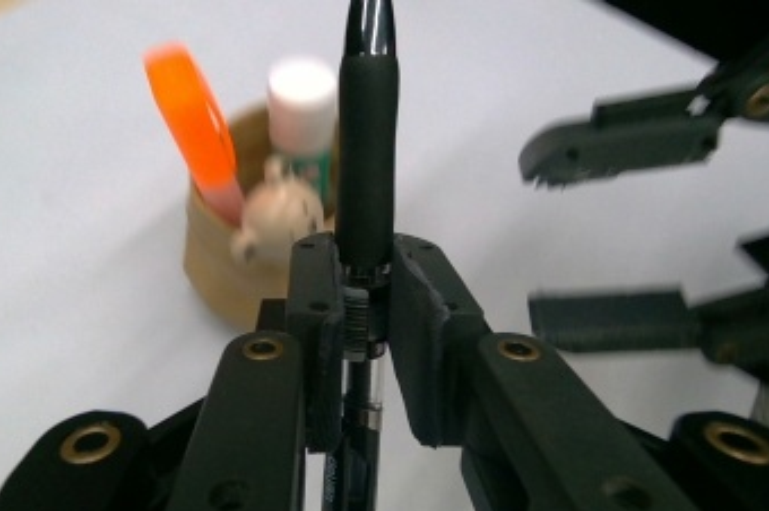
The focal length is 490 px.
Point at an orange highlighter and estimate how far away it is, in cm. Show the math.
Position in the image: (186, 102)
Edge pixels: (179, 144), (226, 122)
Apparent size = sqrt((226 - 179)**2 + (144 - 122)**2) = 52 px
Actual size ~ 1.6 cm
Distance = focal length * actual size / apparent size = 490 * 1.6 / 52 = 15.1 cm
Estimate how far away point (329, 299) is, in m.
0.085
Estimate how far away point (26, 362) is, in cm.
22.2
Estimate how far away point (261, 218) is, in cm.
15.6
